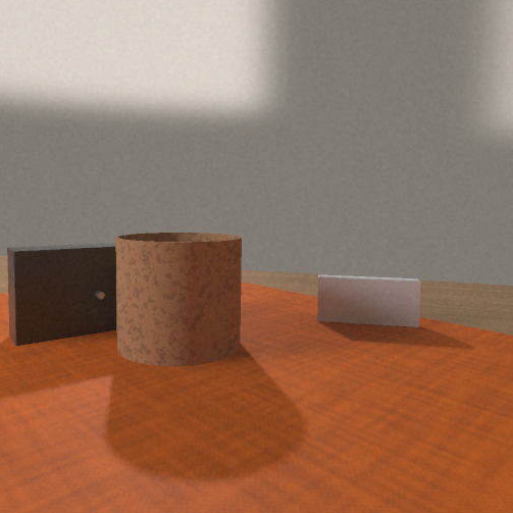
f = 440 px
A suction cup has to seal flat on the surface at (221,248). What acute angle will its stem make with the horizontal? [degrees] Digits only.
0
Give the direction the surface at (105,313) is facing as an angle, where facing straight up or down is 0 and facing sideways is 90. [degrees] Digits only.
90
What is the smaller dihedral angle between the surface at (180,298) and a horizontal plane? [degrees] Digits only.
90
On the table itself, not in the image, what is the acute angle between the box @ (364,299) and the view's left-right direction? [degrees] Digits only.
9
